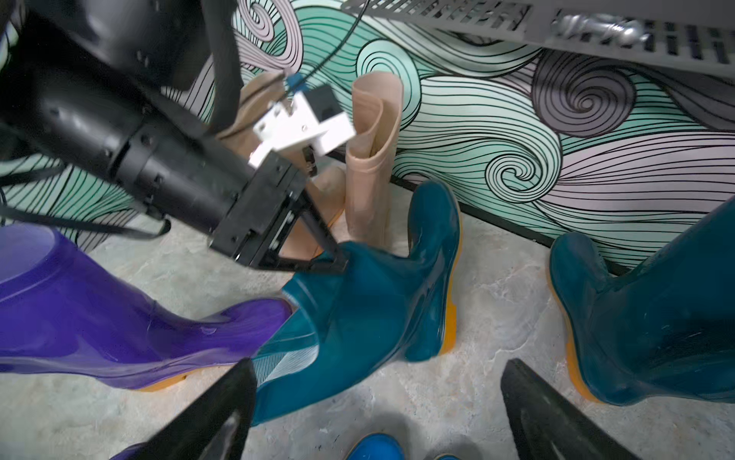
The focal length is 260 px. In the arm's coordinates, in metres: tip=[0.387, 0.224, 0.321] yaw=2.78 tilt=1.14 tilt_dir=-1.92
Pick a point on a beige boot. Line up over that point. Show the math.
Beige boot: pixel (371, 165)
Where the gripper would land: (380, 427)
Offset right in the picture ≈ -0.006 m
Offset up in the picture ≈ 0.220 m
Picture right, in the arm's axes = (cos(yaw), sin(yaw)) = (cos(2.78), sin(2.78)) = (-0.935, 0.354)
Picture up, in the arm's axes = (-sin(yaw), cos(yaw)) = (-0.354, -0.935)
Move = offset right * picture right + offset up * picture up = -0.006 * (-0.935, 0.354) + 0.220 * (-0.354, -0.935) = (-0.072, -0.208) m
Target = tip + move = (0.387, 0.224) + (-0.072, -0.208) = (0.315, 0.016) m
Distance to move = sqrt((-0.072)^2 + (-0.208)^2) = 0.220 m
Lined up before the move (within 0.02 m)? 0.220 >= 0.02, so no
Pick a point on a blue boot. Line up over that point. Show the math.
Blue boot: pixel (652, 320)
Where the gripper would land: (380, 427)
Offset right in the picture ≈ 0.270 m
Offset up in the picture ≈ 0.074 m
Picture right, in the arm's axes = (cos(yaw), sin(yaw)) = (cos(2.78), sin(2.78)) = (-0.935, 0.354)
Picture up, in the arm's axes = (-sin(yaw), cos(yaw)) = (-0.354, -0.935)
Move = offset right * picture right + offset up * picture up = 0.270 * (-0.935, 0.354) + 0.074 * (-0.354, -0.935) = (-0.279, 0.026) m
Target = tip + move = (0.387, 0.224) + (-0.279, 0.026) = (0.108, 0.250) m
Distance to move = sqrt((-0.279)^2 + 0.026^2) = 0.280 m
Lined up before the move (within 0.02 m)? 0.280 >= 0.02, so no
